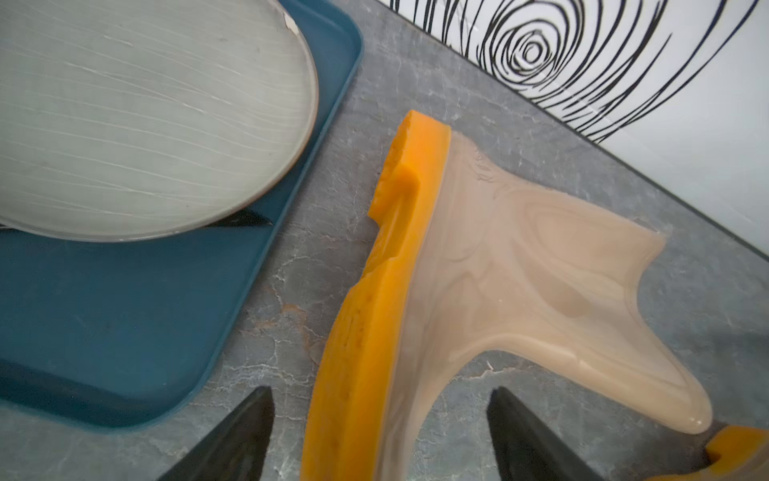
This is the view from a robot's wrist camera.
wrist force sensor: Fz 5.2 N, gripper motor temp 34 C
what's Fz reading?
5.2 N
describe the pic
A wrist camera view of a grey surface with a plate on a blue tray at the left, an orange and beige molded piece in the middle, and a white surface with black swirly lines at the top right.
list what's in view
A blue tray, a round grey plate, an orange and beige curved piece, part of another orange item, a white surface with black line art, a grey surface and two dark gripper fingers.
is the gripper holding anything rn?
It doesn't look like it, the fingers are open with nothing clearly gripped.
The gripper needs to line up with the blue tray at pixel (x=124, y=317); what side-to-side move does that take?
left 139 millimetres
pointing at the grey plate at pixel (x=145, y=117): required horizontal and vertical move
left 146 millimetres, then up 78 millimetres
Given the gripper's current pointing direction, how far ahead of the fingertips is the grey plate at pixel (x=145, y=117)?
118 millimetres
